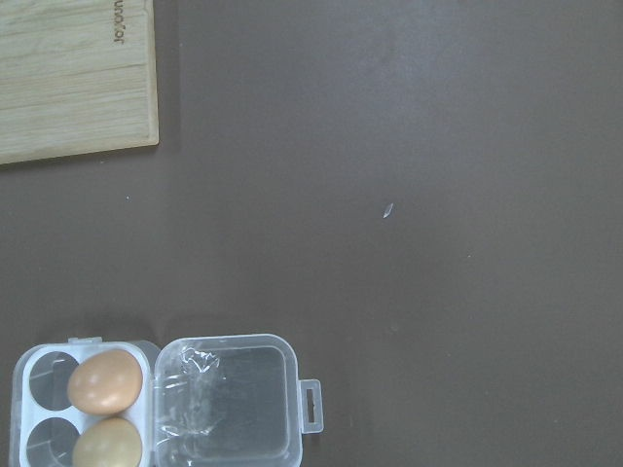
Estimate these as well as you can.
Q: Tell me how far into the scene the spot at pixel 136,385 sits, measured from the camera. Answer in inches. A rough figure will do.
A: Roughly 12in.
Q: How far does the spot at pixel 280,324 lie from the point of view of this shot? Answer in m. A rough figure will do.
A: The depth is 0.35m.
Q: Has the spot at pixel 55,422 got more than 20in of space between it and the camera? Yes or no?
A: No.
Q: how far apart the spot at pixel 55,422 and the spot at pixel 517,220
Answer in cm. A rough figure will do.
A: Just about 37cm.
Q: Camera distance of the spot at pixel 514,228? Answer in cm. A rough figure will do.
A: Estimated at 34cm.
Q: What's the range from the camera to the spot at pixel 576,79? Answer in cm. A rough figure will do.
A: Approximately 35cm.
